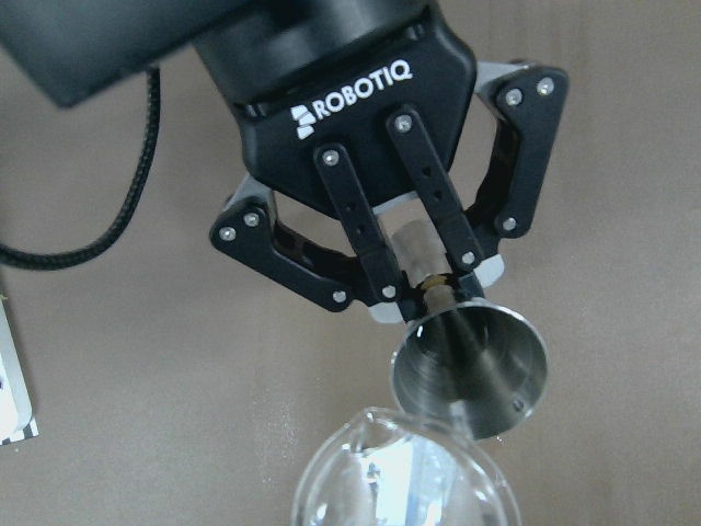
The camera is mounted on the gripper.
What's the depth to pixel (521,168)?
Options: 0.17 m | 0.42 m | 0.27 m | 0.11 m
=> 0.17 m
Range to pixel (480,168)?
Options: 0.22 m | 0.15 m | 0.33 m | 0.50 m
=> 0.33 m
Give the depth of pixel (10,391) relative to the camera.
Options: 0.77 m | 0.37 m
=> 0.37 m
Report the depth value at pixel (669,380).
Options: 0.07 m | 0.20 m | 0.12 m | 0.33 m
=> 0.33 m
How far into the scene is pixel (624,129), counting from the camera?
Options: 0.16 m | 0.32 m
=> 0.32 m
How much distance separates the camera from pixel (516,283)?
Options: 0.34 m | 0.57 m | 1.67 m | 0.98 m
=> 0.34 m
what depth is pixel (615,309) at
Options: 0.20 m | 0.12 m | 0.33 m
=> 0.33 m
